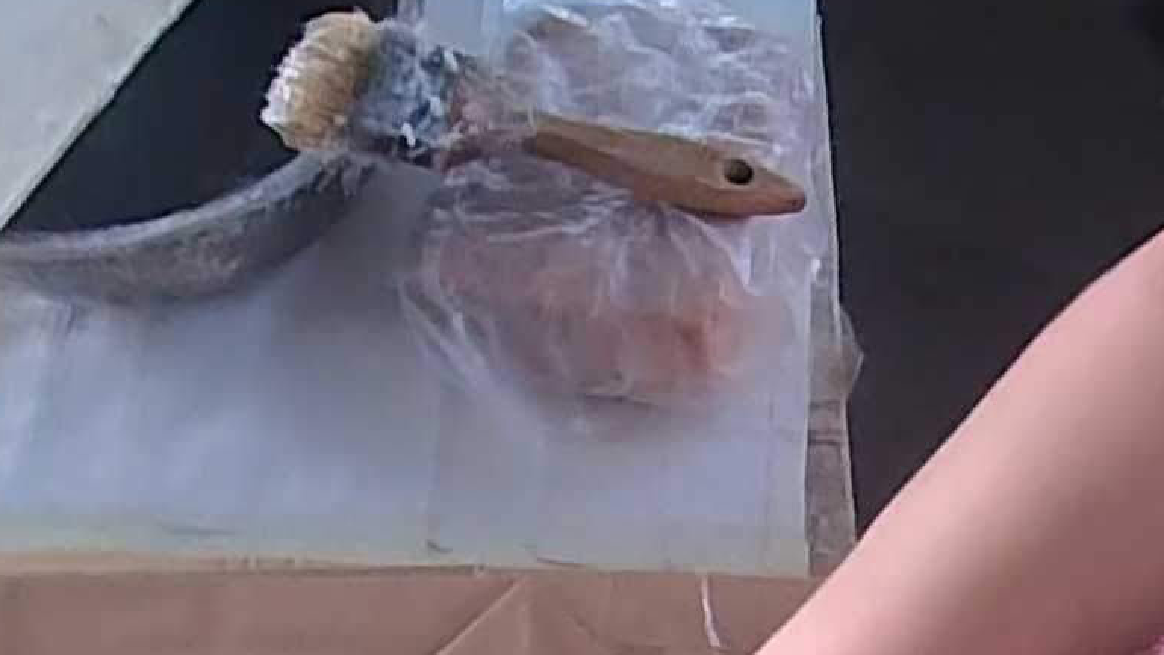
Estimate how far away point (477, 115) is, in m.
0.379
